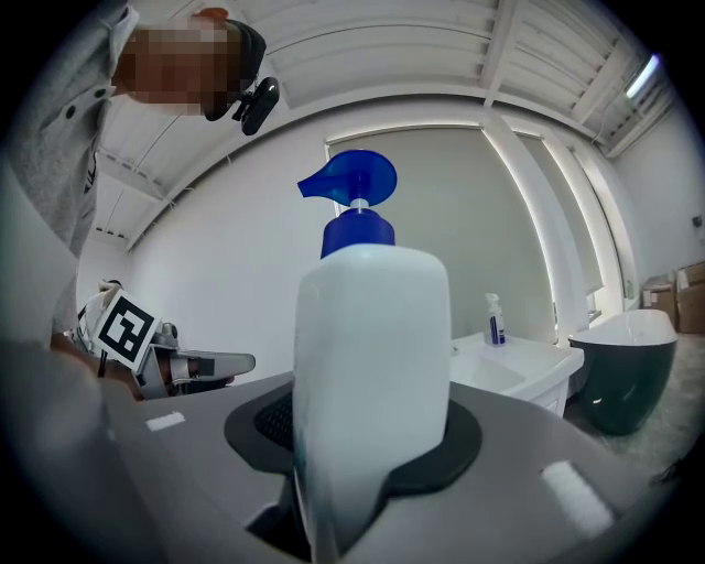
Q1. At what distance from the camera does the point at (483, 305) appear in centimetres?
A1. 85.6

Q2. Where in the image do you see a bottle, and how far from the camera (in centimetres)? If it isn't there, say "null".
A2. (368, 373), 5.0 centimetres

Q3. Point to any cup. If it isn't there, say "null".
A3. null

